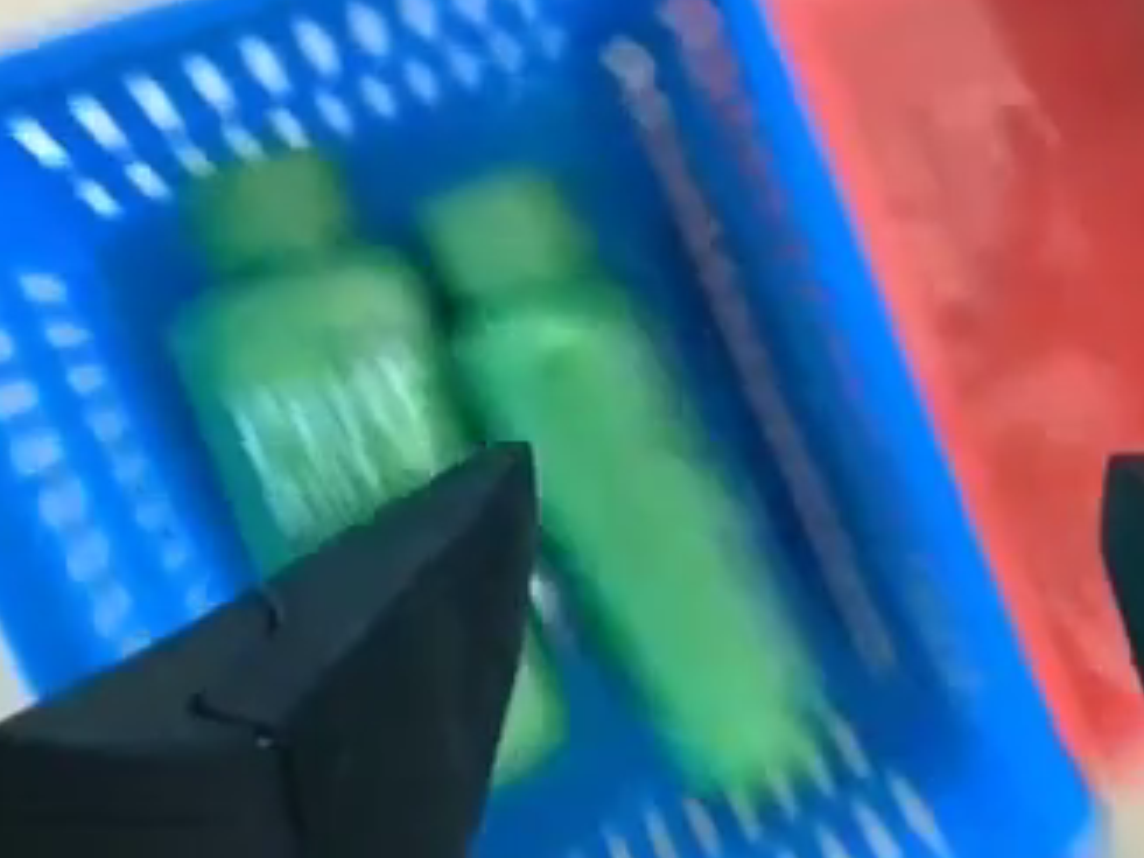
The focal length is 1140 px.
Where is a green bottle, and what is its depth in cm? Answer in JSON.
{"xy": [565, 376], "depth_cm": 17.3}
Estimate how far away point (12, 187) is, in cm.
14.9
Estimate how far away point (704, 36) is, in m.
0.160
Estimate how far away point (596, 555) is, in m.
0.173
